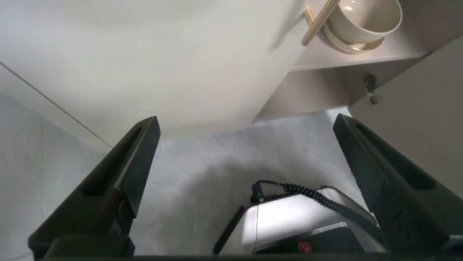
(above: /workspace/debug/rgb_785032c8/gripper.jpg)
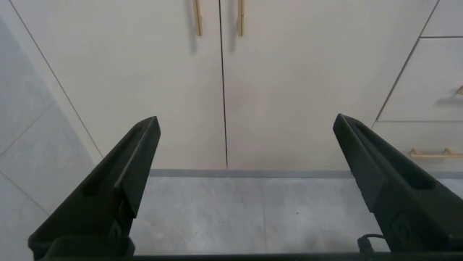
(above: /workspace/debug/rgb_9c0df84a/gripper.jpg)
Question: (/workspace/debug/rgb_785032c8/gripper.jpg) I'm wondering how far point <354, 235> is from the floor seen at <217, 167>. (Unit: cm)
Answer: 43

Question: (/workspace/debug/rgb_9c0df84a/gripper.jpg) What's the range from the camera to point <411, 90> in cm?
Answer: 55

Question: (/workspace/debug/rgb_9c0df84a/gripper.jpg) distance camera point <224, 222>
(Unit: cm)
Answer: 74

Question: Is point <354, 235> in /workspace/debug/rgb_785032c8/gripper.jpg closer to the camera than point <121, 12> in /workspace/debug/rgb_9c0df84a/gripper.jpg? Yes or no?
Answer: No

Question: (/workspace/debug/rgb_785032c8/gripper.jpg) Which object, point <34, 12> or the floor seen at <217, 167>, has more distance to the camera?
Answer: floor seen at <217, 167>

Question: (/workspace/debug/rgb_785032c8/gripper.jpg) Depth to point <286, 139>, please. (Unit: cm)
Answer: 85

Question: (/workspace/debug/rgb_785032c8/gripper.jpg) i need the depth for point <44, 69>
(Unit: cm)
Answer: 25

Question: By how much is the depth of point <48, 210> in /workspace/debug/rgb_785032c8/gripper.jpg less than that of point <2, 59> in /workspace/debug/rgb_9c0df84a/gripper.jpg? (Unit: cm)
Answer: 8

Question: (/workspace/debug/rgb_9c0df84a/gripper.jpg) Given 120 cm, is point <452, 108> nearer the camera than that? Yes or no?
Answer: Yes

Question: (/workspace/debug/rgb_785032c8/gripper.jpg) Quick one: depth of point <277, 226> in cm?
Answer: 53

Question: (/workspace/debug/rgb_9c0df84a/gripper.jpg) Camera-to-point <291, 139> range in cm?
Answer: 67

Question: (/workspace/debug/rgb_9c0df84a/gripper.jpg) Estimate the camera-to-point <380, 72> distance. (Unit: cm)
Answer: 52

